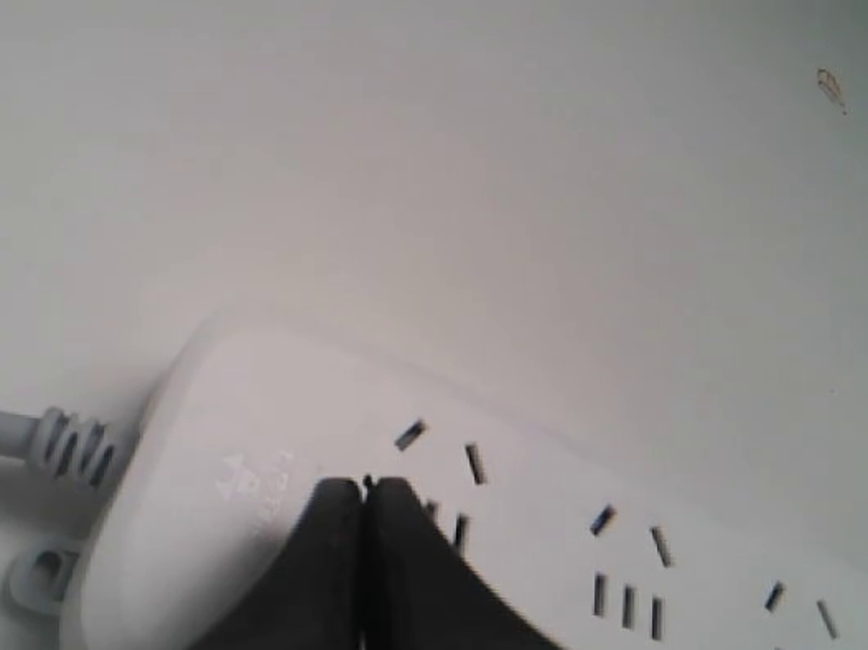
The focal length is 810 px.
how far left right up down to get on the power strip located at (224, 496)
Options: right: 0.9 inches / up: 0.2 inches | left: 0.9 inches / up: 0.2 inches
left: 0.9 inches / up: 0.2 inches
